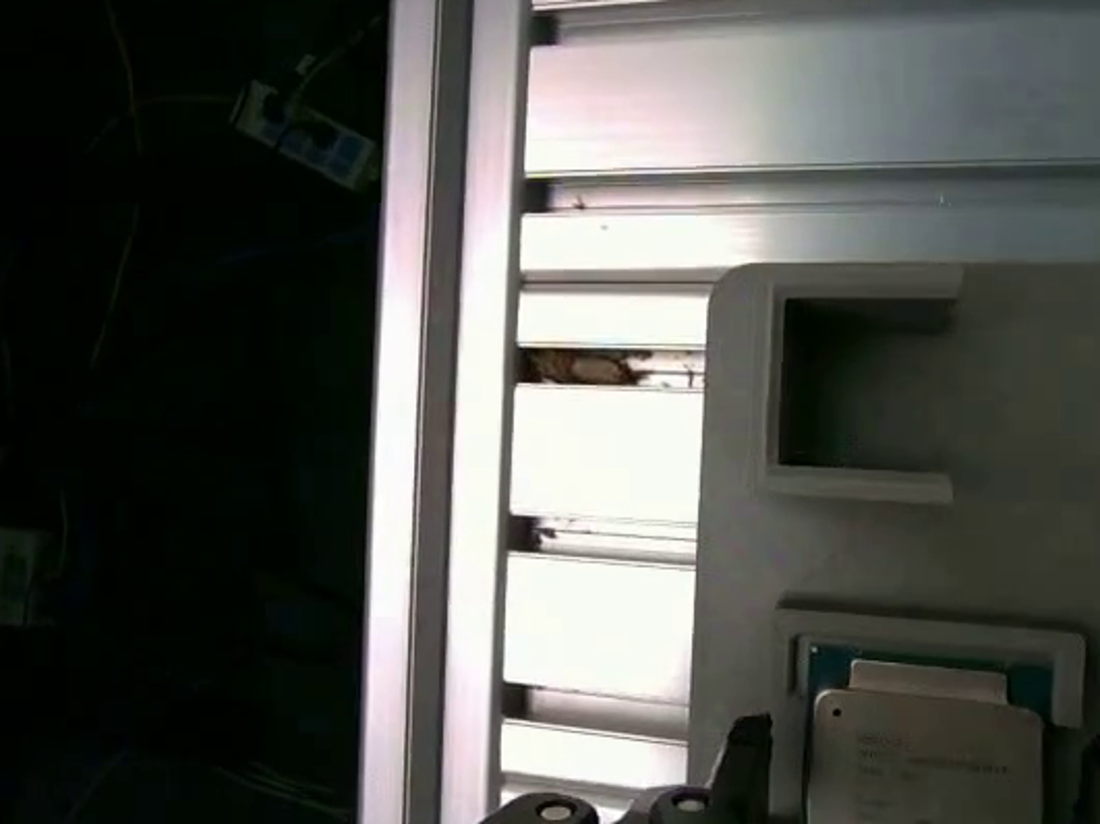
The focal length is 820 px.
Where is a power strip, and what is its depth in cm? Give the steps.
Pixel: (320, 143)
Edge pixels: (296, 161), (322, 114)
Size in pixels = √((322 - 296)² + (161 - 114)²) = 54 px
True size ≈ 7.3 cm
Depth = focal length · true size / size in pixels = 820 · 7.3 / 54 = 110.9 cm
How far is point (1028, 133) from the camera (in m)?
0.169
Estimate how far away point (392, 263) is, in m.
0.199
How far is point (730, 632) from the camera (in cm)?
17.6
